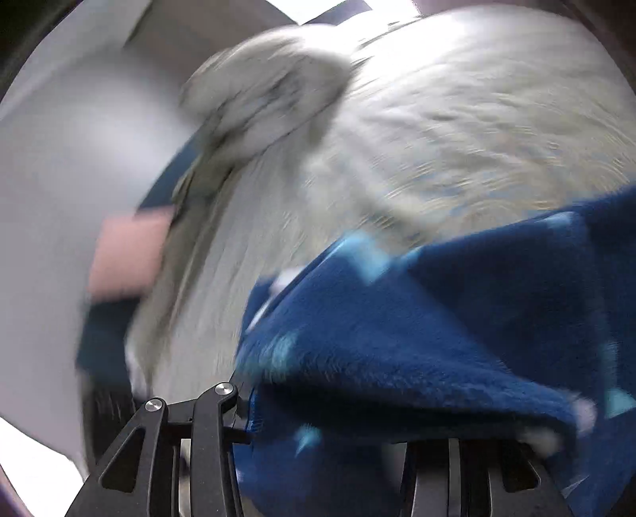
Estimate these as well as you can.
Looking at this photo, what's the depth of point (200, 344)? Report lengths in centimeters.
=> Close to 40.2 centimeters.
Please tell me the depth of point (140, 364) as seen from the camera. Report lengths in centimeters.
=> It's 56.7 centimeters away.
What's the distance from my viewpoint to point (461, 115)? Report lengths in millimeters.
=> Point (461, 115) sits about 217 millimeters away.
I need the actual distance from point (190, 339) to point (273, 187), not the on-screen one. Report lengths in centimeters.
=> 36.6 centimeters
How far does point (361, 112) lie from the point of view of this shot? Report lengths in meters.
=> 0.396 meters.
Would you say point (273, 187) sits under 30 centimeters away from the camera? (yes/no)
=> No
